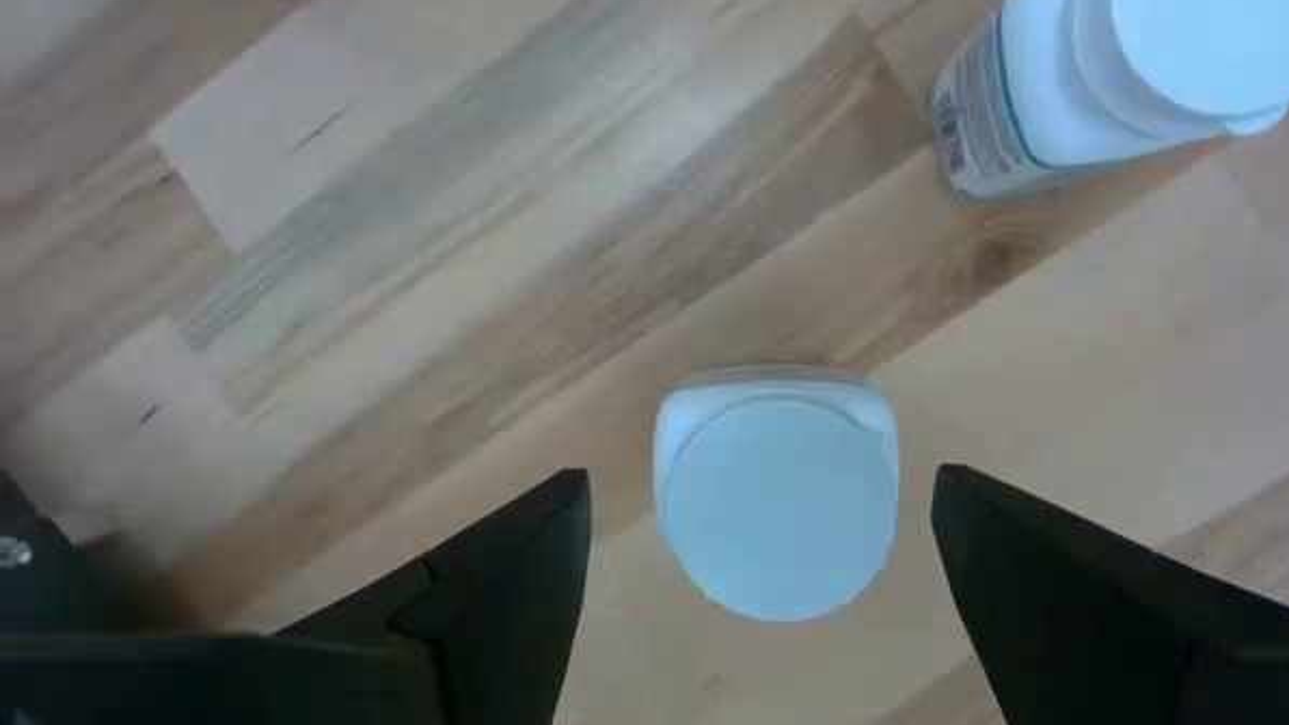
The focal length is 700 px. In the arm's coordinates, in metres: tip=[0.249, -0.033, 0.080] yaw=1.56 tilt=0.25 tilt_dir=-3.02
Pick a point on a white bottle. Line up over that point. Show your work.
White bottle: pixel (1110, 70)
Where the gripper would land: (757, 475)
Offset right in the picture ≈ 0.057 m
Offset up in the picture ≈ 0.069 m
Picture right, in the arm's axes = (cos(yaw), sin(yaw)) = (cos(1.56), sin(1.56)) = (0.011, 1.000)
Picture up, in the arm's axes = (-sin(yaw), cos(yaw)) = (-1.000, 0.011)
Move = offset right * picture right + offset up * picture up = 0.057 * (0.011, 1.000) + 0.069 * (-1.000, 0.011) = (-0.068, 0.058) m
Target = tip + move = (0.249, -0.033) + (-0.068, 0.058) = (0.181, 0.025) m
Distance to move = sqrt((-0.068)^2 + 0.058^2) = 0.089 m
Lined up already (within 0.02 m)? 0.089 >= 0.02, so no
